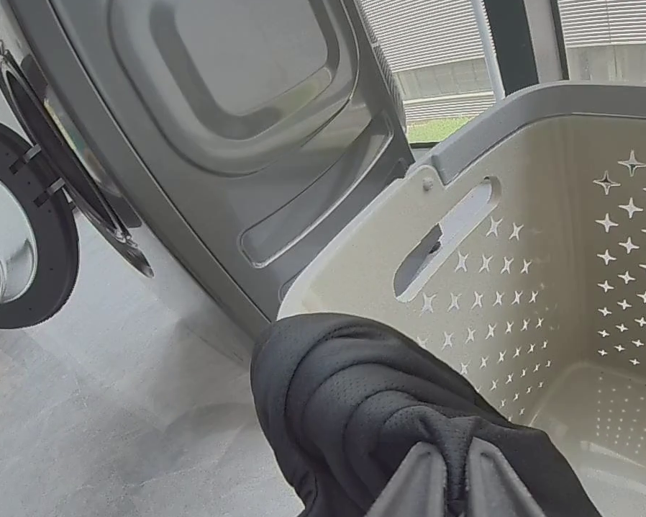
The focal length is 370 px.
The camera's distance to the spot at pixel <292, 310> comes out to 167 mm.
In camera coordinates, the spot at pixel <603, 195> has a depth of 228 mm.
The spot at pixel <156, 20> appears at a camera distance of 312 mm.
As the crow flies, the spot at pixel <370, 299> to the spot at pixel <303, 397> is 87 mm.
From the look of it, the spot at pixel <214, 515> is 519 mm from the camera.
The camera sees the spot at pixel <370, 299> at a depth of 204 mm.
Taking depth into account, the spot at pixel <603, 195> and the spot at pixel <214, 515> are 653 mm apart.
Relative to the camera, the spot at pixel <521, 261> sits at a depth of 271 mm.
